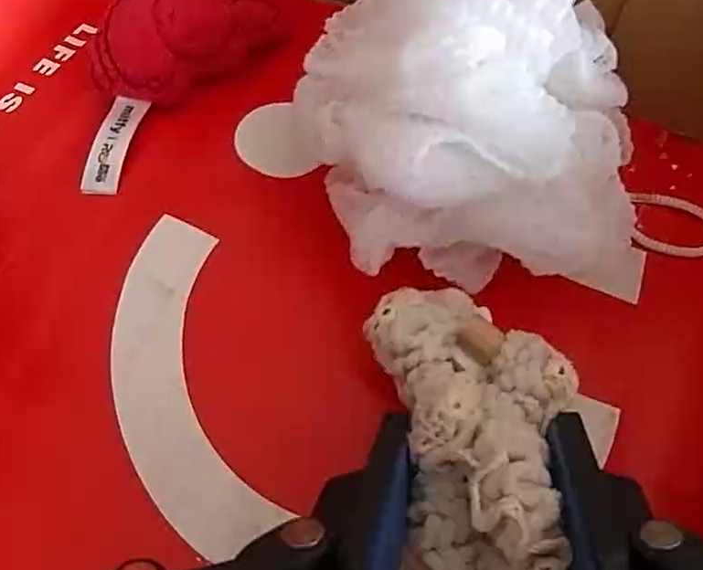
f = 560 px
From the viewpoint, point (282,54) is farther than point (328,270) by approximately 4.3 centimetres.
From where the picture was taken, point (683,321) is about 14.3 centimetres away.
Point (265,79) and point (328,270) are 8.1 centimetres apart.
The distance separating point (549,522) and point (282,54) is roughly 17.6 centimetres.
Point (145,404) is at a depth of 13.1 centimetres.
